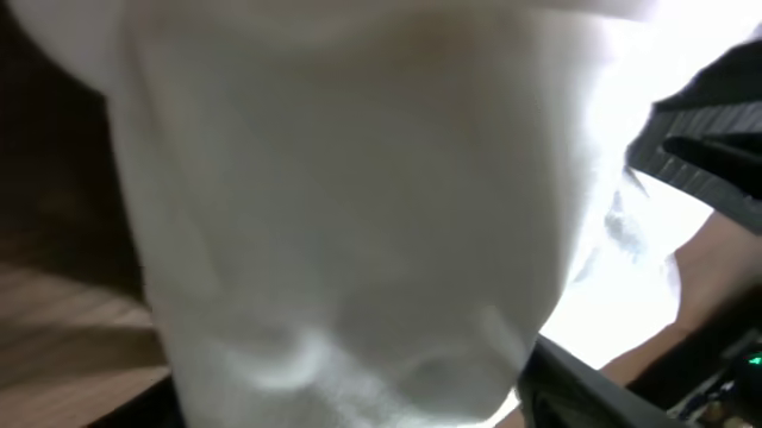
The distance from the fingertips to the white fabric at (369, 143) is 5.5 cm.
